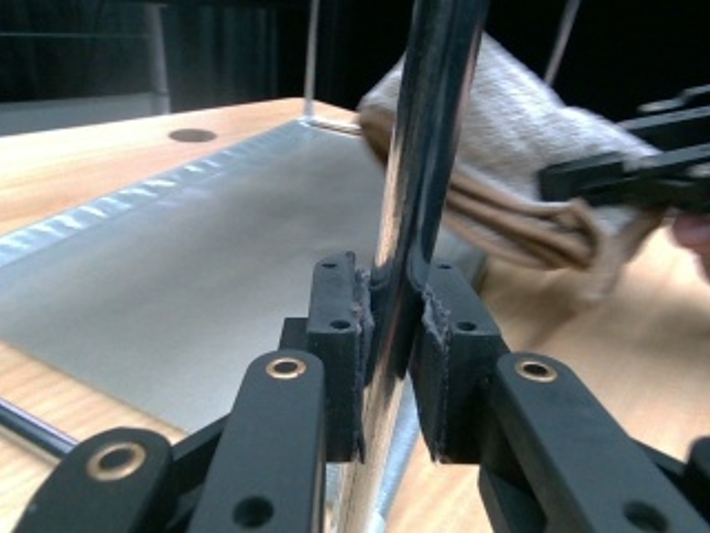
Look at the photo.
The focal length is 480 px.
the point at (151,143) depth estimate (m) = 0.47
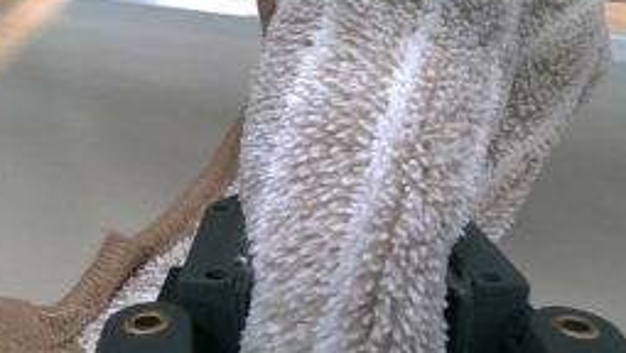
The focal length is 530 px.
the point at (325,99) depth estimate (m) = 0.09
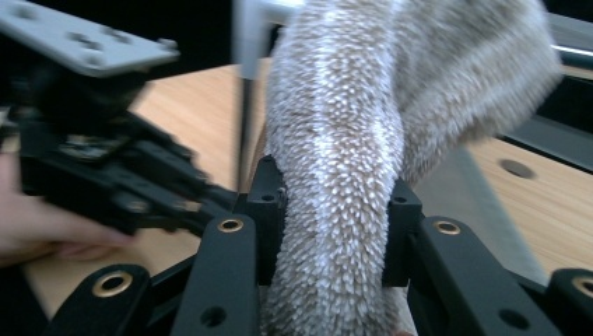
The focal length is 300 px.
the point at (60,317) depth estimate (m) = 0.05
